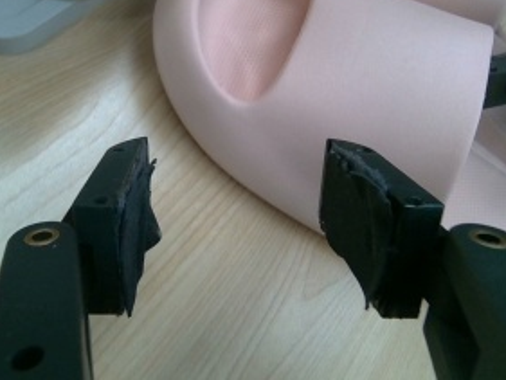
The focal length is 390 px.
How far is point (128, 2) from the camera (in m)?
0.197
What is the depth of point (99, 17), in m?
0.189
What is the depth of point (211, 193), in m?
0.180
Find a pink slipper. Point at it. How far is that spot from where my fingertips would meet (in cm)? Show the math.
Where the fingertips would meet: at (233, 171), depth ≈ 11.2 cm
Pink slipper: at (305, 58), depth ≈ 14.8 cm
Forward = object depth − fingertip depth = 14.8 − 11.2 = 3.6 cm
Right of the fingertips ≈ 3.1 cm
Down from the fingertips ≈ -4.2 cm
Total distance = √(forward² + right² + down²) = √(3.6² + 3.1² + (-4.2)²) = 6.3 cm
